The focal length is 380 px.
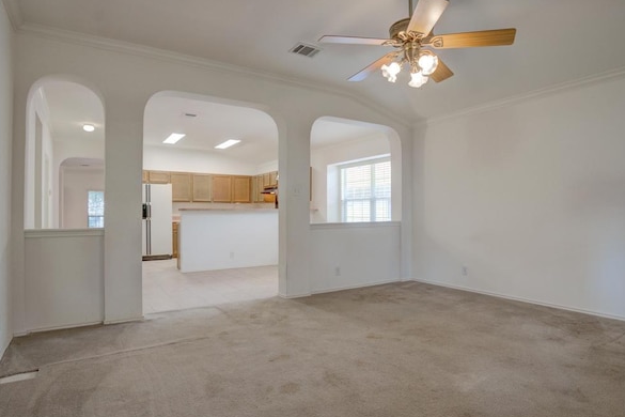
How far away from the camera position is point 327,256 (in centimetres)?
486

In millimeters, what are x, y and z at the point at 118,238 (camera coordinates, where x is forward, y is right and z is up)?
(3506, -1770, -280)

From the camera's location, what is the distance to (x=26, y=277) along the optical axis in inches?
126

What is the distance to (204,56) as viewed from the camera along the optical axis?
3.84 metres

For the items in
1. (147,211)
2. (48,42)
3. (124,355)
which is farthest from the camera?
(147,211)

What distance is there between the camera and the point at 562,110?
3946mm

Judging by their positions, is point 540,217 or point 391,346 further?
point 540,217

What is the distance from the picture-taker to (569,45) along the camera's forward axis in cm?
336

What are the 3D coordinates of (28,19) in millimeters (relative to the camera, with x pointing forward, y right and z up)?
(3108, -2254, 1496)

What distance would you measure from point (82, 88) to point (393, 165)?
4.23 m

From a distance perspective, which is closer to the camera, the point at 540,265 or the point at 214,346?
the point at 214,346

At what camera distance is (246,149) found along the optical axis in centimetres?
893

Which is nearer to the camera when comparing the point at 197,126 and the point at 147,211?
the point at 197,126

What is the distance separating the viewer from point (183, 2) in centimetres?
295

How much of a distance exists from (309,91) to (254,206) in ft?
20.0

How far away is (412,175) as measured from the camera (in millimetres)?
5604

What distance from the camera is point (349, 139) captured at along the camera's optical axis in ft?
24.9

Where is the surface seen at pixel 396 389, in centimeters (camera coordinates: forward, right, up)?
(217, 49, -105)

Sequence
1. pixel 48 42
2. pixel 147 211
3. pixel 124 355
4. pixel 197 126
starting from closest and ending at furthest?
pixel 124 355, pixel 48 42, pixel 197 126, pixel 147 211

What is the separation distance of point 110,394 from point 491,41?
3102 millimetres

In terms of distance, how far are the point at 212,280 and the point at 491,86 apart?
182 inches

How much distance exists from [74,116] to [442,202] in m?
5.78

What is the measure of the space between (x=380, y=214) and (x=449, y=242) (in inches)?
93.3
